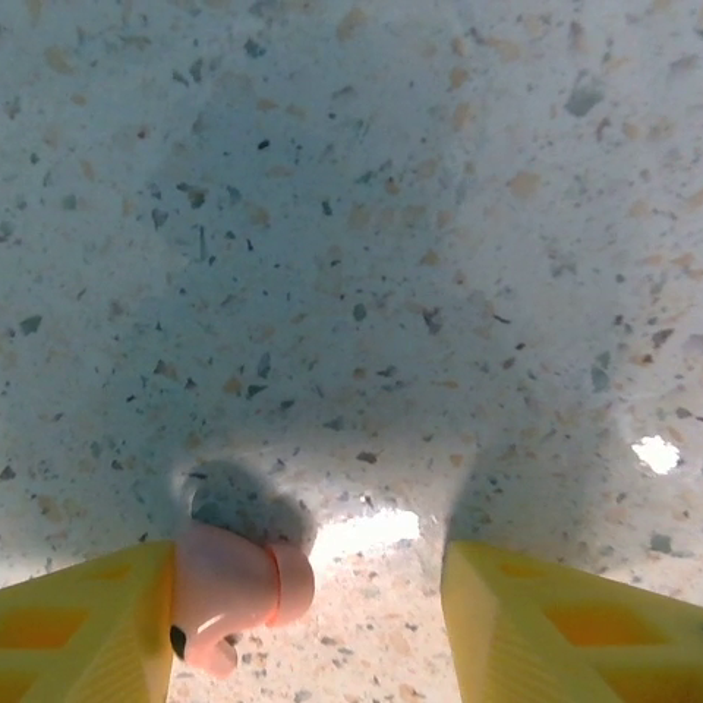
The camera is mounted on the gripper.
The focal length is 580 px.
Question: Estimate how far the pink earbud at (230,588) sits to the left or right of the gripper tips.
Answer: left by 0.5 in

